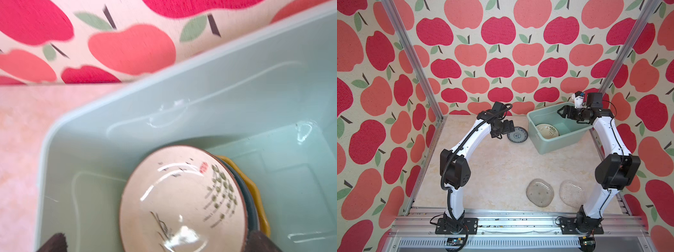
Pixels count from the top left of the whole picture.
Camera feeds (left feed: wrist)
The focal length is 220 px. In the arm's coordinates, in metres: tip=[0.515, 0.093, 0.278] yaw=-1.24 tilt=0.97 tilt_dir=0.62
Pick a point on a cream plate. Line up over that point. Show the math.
Cream plate: pixel (181, 227)
Going straight down, the gripper lands at: (218, 234)
Gap right in the picture: about -0.050 m
Gap up in the picture: about 0.010 m
Picture right, in the arm's axes = (cos(yaw), sin(yaw)) = (cos(-1.24), sin(-1.24)) = (0.325, -0.946)
Picture up, in the arm's axes = (-sin(yaw), cos(yaw)) = (0.946, 0.325)
Move = gap right * picture right + gap up * picture up = -0.050 * (0.325, -0.946) + 0.010 * (0.946, 0.325) = (-0.007, 0.051) m
Goal = tip + move = (0.515, 0.093) + (-0.007, 0.051) = (0.508, 0.144) m
Distance to move = sqrt((-0.007)^2 + 0.051^2) = 0.051 m
Lined up already (within 0.02 m)? 0.051 >= 0.02, so no
